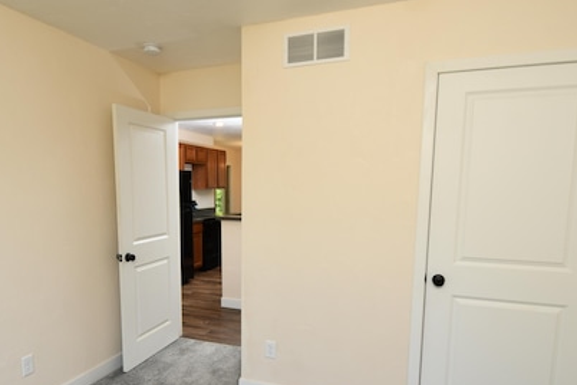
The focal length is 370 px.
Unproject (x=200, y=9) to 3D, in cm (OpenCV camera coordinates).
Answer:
(-51, -102, 214)

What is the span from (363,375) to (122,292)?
1.80 meters

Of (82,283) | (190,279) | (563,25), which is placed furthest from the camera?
(190,279)

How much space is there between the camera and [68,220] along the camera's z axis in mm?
2383

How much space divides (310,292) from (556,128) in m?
1.54

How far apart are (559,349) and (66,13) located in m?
3.27

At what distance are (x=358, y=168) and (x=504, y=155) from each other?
732 millimetres

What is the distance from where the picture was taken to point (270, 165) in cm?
238

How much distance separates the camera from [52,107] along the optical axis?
2.31 m

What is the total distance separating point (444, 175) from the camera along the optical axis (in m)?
2.10

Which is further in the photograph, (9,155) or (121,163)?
(121,163)

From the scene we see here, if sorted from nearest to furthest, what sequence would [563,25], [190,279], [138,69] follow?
[563,25] → [138,69] → [190,279]

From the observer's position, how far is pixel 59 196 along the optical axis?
233cm

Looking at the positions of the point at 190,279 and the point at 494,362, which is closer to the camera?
the point at 494,362

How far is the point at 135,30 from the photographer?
2384mm

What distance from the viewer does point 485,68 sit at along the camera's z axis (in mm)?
2048

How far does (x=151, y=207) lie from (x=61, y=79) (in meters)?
1.11

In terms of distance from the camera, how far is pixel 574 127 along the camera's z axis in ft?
6.40

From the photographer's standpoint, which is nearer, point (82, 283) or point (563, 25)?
point (563, 25)

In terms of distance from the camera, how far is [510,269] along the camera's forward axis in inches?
79.6

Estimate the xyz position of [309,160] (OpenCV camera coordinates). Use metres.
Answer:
(0.12, -0.19, 2.30)

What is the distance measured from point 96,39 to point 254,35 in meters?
1.11

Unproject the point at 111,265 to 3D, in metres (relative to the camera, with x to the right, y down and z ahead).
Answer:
(-1.40, 0.57, 2.74)
